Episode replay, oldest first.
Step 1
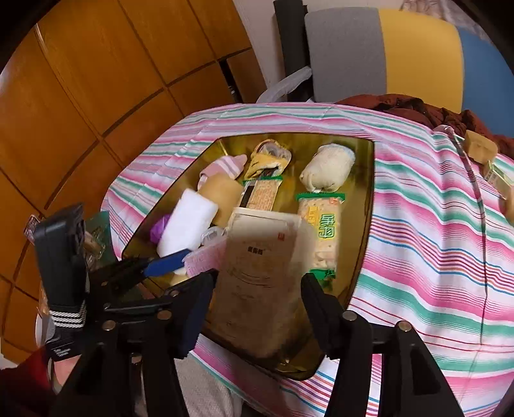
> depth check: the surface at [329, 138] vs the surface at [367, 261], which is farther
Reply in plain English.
Given the surface at [329, 138] and the surface at [367, 261], the farther one from the lens is the surface at [329, 138].
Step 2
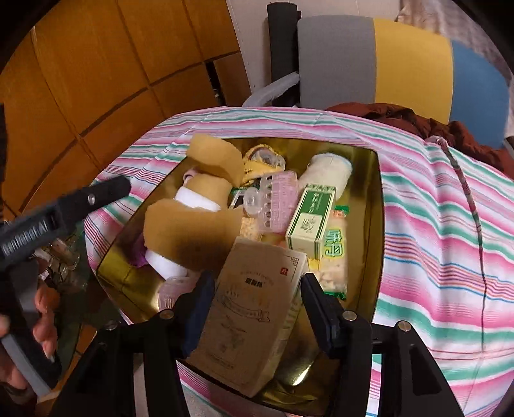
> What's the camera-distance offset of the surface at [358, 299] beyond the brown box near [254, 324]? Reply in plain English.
Relative to the camera, the surface at [358, 299] is deeper than the brown box near [254, 324] by 4.8 cm.
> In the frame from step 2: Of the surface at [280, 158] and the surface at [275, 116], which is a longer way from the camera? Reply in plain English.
Of the surface at [280, 158] and the surface at [275, 116], the more remote from the camera is the surface at [275, 116].
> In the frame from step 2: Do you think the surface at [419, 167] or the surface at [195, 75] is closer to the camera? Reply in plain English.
In the comparison between the surface at [419, 167] and the surface at [195, 75], the closer to the camera is the surface at [419, 167].
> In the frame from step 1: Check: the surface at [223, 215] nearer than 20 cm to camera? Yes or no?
No
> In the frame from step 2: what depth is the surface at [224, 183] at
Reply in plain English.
The surface at [224, 183] has a depth from the camera of 23.3 cm.
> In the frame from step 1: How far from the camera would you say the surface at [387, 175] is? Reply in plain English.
The surface at [387, 175] lies at roughly 22.4 cm from the camera.
